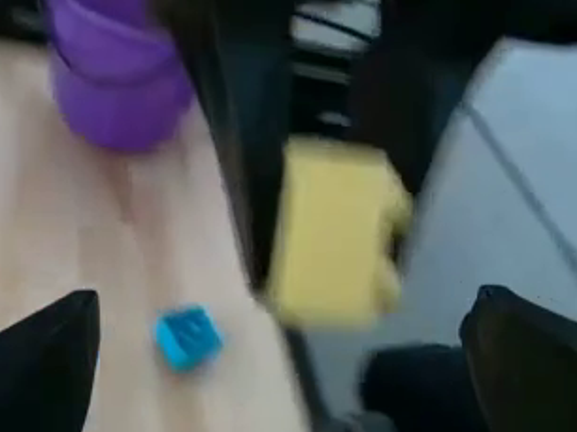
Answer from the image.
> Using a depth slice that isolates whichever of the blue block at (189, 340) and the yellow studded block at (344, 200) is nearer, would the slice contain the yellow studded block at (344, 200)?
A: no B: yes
B
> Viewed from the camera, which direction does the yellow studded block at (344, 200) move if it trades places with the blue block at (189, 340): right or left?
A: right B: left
B
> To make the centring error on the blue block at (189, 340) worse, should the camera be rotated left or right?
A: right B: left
A
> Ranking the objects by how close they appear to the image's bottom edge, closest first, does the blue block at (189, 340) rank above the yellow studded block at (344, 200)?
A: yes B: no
A
